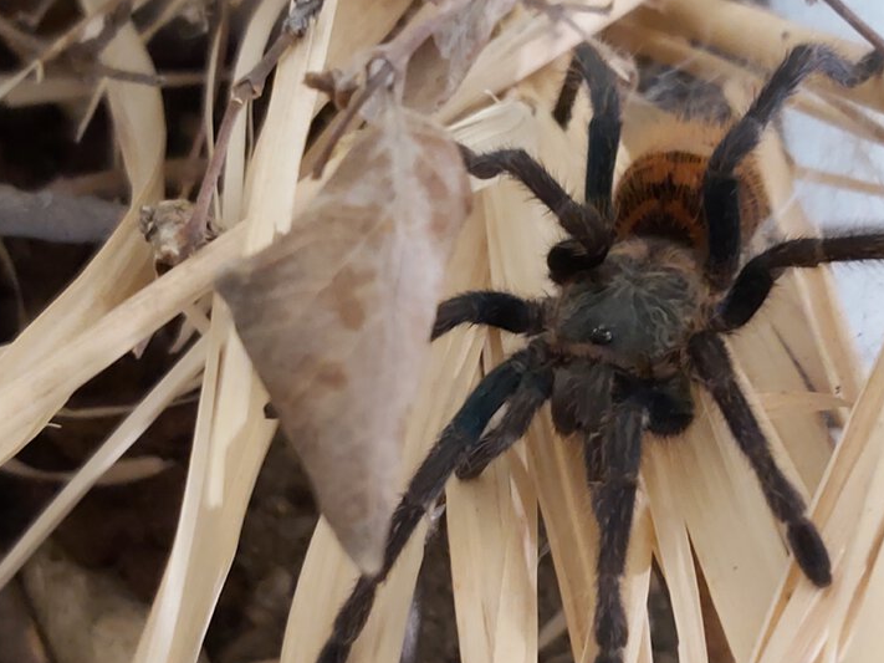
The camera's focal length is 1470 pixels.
[request] What's the depth of the brown speckled leaf at (x=357, y=315) in this frame? Give it in centimetres.
[reply] 17.5 cm.
